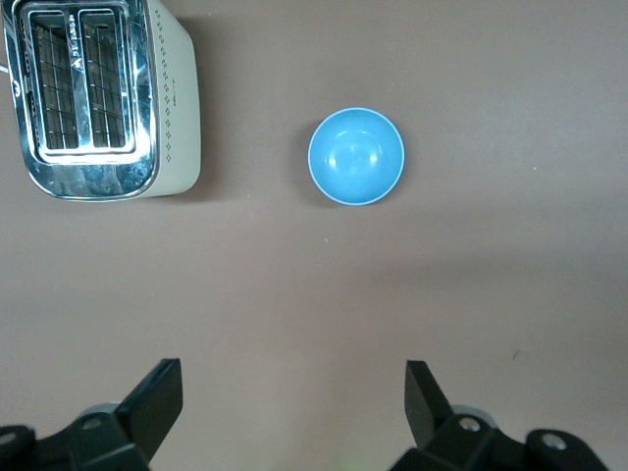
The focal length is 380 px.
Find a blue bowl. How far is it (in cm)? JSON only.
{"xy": [355, 157], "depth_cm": 56.3}
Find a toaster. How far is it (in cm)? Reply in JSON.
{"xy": [93, 92], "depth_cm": 43.1}
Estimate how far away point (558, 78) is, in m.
0.56
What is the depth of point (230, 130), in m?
0.58
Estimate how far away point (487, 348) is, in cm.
62.3
